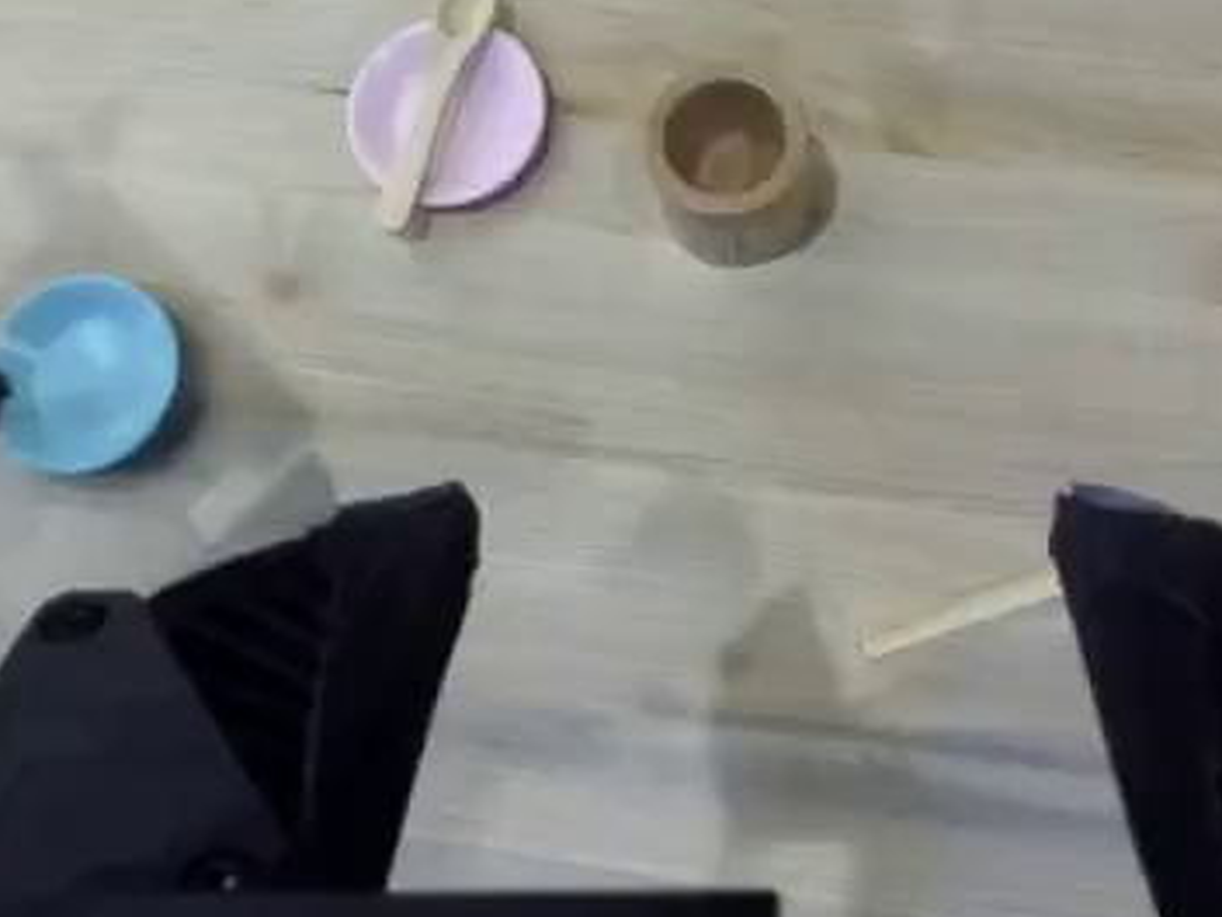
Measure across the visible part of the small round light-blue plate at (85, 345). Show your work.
Real size ≈ 7.9 cm
Opposite edges: (67, 281), (106, 471)
Size in pixels = √((106 − 67)² + (471 − 281)²) = 194 px
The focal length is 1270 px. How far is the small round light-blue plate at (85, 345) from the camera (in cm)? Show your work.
Distance from the camera = focal length × real size ÷ size in pixels = 1270 × 7.9 ÷ 194 = 51.7 cm
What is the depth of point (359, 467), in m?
0.488
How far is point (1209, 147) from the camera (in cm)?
49.1
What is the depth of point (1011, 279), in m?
0.486
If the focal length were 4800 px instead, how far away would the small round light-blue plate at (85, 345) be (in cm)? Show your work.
Distance from the camera = focal length × real size ÷ size in pixels = 4800 × 7.9 ÷ 194 = 195.5 cm
